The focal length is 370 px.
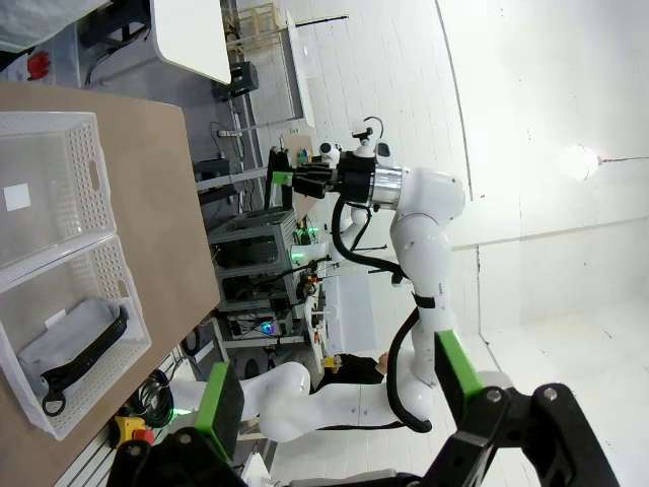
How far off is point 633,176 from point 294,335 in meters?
4.697

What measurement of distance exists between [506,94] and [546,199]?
1.347 m

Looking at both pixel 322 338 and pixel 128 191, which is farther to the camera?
pixel 322 338

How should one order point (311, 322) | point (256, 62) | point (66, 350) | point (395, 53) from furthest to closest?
point (256, 62) → point (395, 53) → point (311, 322) → point (66, 350)

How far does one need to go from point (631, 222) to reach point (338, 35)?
178.73 inches

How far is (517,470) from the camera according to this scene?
2.282 m

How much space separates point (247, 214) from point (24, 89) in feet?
9.320

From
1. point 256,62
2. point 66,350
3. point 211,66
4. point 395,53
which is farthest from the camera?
point 256,62

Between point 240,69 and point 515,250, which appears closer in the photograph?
point 240,69

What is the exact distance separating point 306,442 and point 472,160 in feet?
11.622

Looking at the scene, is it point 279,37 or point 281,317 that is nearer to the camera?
point 281,317

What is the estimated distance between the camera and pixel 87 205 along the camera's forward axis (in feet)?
1.773

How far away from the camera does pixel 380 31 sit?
12.305 ft

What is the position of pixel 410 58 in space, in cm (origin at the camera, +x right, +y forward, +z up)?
(98.0, 378.5, 220.1)

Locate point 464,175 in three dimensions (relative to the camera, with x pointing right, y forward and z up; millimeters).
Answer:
(1628, 4030, 865)

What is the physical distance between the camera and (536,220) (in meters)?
4.003

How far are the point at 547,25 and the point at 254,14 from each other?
3600 mm

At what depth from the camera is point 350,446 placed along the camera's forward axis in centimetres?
309.0

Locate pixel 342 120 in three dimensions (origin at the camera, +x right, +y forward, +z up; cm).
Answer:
(19.8, 409.2, 149.4)

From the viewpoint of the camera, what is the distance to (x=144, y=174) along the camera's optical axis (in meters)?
0.767

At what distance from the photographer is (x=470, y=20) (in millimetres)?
3530

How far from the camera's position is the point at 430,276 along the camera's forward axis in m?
0.652

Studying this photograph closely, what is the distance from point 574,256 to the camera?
4015 millimetres
